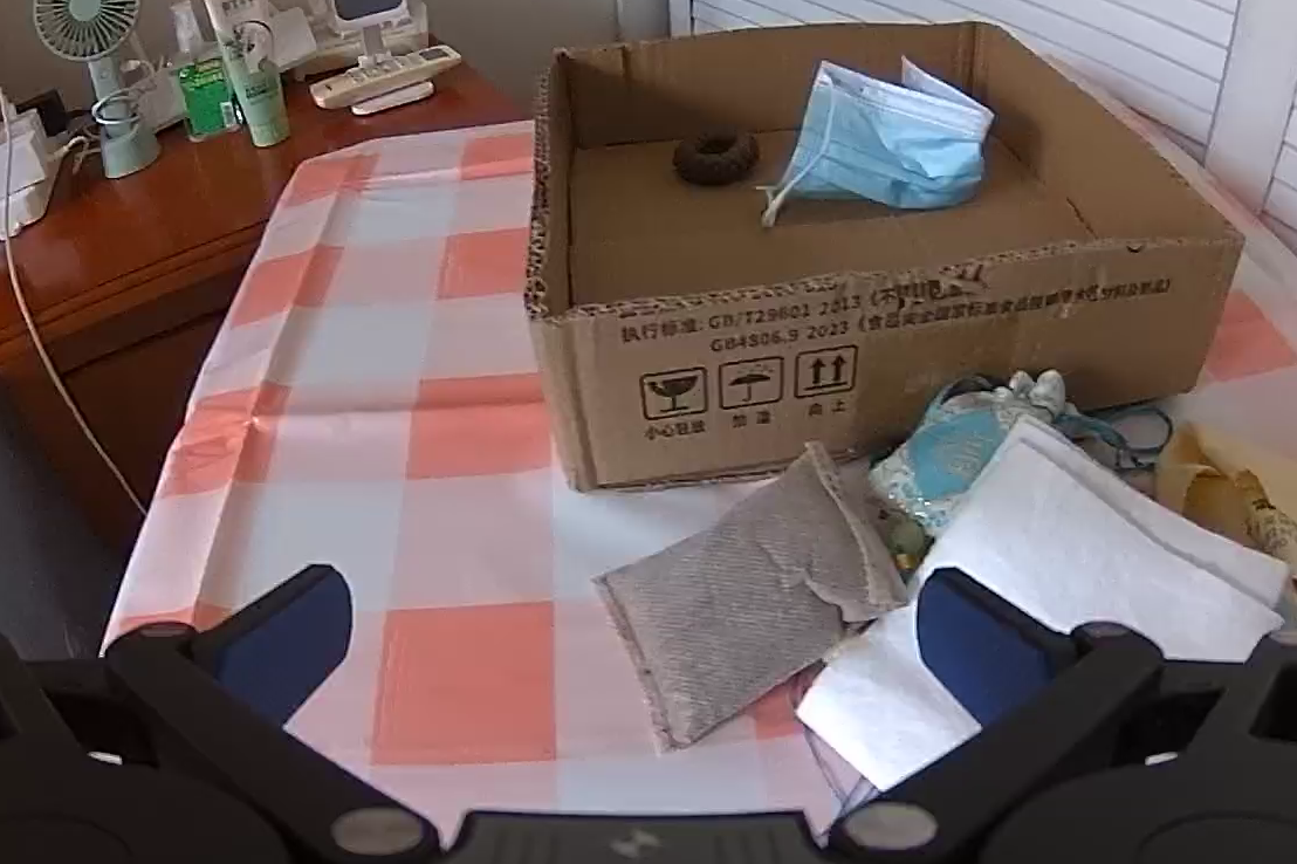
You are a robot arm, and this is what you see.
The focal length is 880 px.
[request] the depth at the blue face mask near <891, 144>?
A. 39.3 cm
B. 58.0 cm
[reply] A. 39.3 cm
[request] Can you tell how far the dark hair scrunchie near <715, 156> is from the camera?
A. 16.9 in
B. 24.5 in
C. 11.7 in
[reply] A. 16.9 in
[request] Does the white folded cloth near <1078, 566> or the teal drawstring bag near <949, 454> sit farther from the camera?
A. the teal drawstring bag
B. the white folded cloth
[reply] A. the teal drawstring bag
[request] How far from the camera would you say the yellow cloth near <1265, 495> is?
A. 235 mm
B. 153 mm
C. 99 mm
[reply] A. 235 mm
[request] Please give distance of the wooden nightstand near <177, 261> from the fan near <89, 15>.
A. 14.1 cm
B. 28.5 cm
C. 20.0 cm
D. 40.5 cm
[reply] B. 28.5 cm
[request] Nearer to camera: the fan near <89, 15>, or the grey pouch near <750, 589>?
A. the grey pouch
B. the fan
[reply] A. the grey pouch
